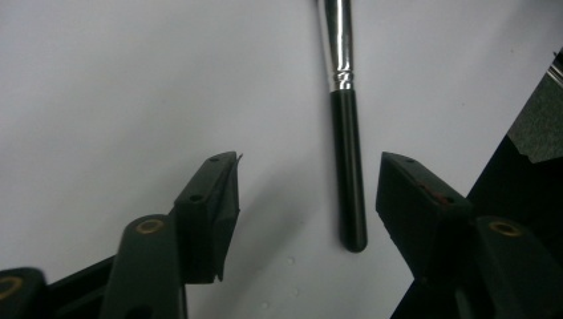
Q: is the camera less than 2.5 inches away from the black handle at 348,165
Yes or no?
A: No.
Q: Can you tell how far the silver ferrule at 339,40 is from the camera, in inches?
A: 5.4 inches.
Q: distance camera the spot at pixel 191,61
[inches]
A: 5.2 inches.
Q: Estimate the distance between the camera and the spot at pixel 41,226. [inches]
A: 4.6 inches.
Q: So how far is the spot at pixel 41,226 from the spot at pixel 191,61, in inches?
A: 3.6 inches.
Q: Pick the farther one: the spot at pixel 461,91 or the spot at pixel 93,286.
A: The spot at pixel 461,91.
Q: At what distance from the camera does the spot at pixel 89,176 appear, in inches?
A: 4.7 inches.
